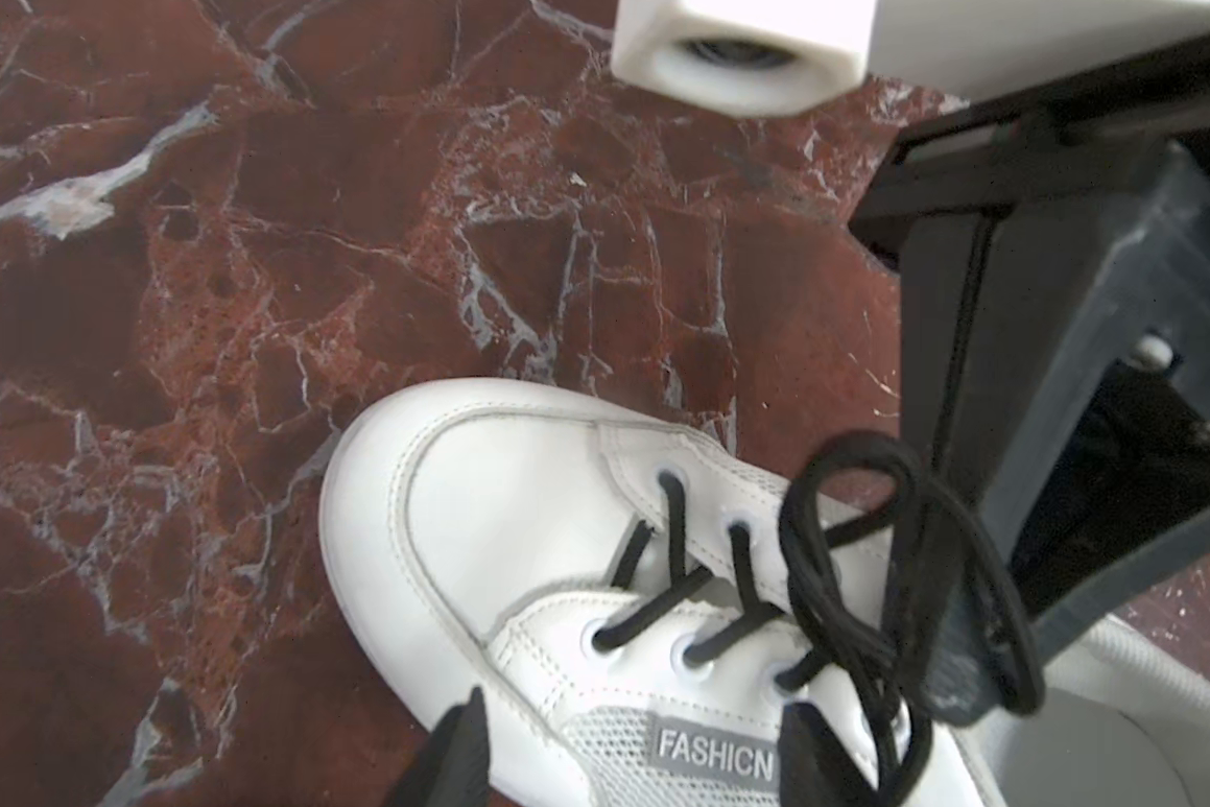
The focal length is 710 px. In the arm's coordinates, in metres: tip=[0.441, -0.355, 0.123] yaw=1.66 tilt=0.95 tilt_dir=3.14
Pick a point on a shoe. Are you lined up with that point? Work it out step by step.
Shoe: at (640, 751)
Spot straight below the gripper: (587, 745)
Error right in the picture ≈ 0.011 m
Error up in the picture ≈ -0.001 m
Picture right, in the arm's axes = (cos(yaw), sin(yaw)) = (cos(1.66), sin(1.66)) = (-0.089, 0.996)
Picture up, in the arm's axes = (-sin(yaw), cos(yaw)) = (-0.996, -0.089)
Move = error right × picture right + error up × picture up = 0.011 × (-0.089, 0.996) + (-0.001) × (-0.996, -0.089) = (0.000, 0.011) m
New position = tip + move = (0.441, -0.355) + (0.000, 0.011) = (0.441, -0.344) m
Length of the move = √(0.000² + 0.011²) = 0.011 m
Lined up (within 0.02 m)? 0.011 < 0.02, so yes
